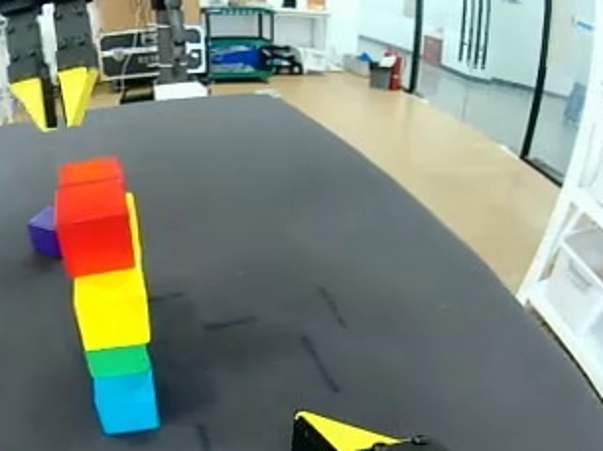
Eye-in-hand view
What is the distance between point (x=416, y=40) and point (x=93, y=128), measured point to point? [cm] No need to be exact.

447 centimetres or so.

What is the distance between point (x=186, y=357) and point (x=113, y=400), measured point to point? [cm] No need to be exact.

7 centimetres or so.

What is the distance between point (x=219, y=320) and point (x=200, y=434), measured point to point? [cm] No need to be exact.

9 centimetres or so.

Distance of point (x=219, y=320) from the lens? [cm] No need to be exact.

Somewhere near 27 centimetres.

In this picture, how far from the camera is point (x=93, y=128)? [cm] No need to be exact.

Depth: 55 centimetres.

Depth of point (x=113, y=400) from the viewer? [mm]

About 175 millimetres.

